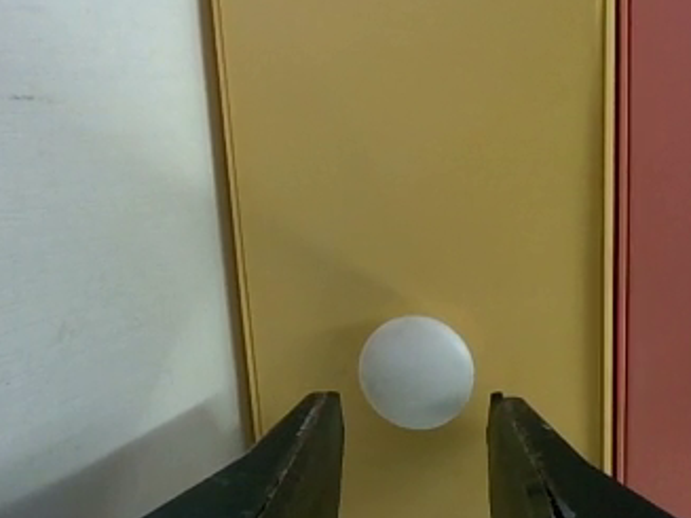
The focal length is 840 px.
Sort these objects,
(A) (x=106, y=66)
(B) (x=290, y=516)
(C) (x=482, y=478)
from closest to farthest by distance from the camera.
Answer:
(B) (x=290, y=516) < (A) (x=106, y=66) < (C) (x=482, y=478)

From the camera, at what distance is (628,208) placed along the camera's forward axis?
141 mm

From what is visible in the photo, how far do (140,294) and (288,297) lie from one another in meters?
0.032

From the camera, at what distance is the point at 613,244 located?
14.3 cm

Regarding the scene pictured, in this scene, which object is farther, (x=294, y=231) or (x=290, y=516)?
(x=294, y=231)

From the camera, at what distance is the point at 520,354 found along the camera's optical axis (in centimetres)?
14.9

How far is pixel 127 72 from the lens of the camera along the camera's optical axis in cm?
13.7

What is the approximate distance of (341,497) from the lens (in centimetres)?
16.6

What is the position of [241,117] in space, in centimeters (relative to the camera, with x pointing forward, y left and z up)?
(15.8, 1.9, 2.6)

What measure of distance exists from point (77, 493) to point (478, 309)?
0.240ft

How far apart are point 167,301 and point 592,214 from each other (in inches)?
2.96

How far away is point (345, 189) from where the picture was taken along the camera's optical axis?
0.154m

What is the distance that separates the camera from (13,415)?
112 millimetres

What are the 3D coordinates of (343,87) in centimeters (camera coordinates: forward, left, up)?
(15.1, 0.0, 3.0)

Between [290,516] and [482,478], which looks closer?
[290,516]

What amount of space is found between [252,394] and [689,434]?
0.085 m

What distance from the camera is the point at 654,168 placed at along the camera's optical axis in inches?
5.46

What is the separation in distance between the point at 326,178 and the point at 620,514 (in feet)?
0.288

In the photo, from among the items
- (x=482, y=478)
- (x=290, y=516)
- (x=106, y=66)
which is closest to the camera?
(x=290, y=516)

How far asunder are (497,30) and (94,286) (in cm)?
7.8

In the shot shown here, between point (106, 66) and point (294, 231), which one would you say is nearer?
point (106, 66)

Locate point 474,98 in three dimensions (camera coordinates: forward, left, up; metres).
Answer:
(0.144, -0.022, 0.028)

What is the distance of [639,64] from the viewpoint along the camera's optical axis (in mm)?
137
